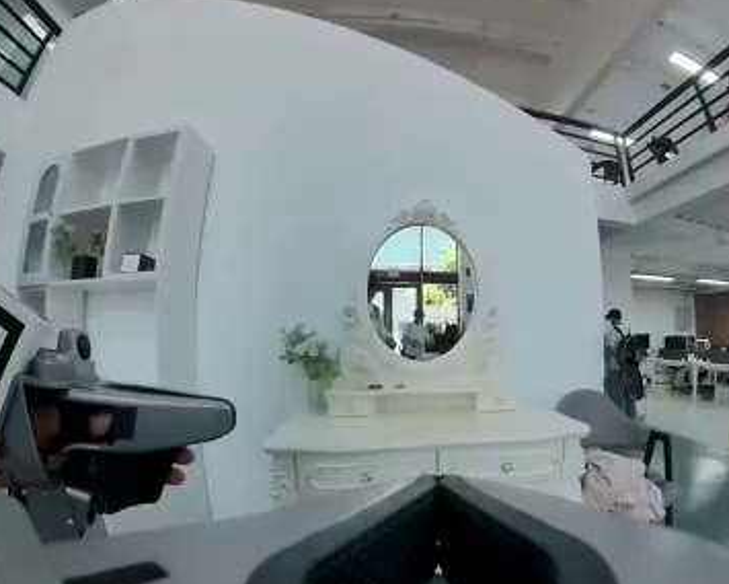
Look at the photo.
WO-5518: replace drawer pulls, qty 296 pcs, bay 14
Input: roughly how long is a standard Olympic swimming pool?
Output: An Olympic pool is 50 metres long.
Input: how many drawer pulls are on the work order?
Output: 296 pcs
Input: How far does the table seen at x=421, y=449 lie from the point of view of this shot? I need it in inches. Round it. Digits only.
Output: 30
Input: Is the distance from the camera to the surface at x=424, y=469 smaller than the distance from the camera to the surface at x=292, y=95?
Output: Yes.
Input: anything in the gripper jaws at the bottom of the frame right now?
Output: No, the jaws don't appear to be holding anything.
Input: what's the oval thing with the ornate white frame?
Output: a mirror
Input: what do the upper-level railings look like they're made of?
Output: dark painted metal
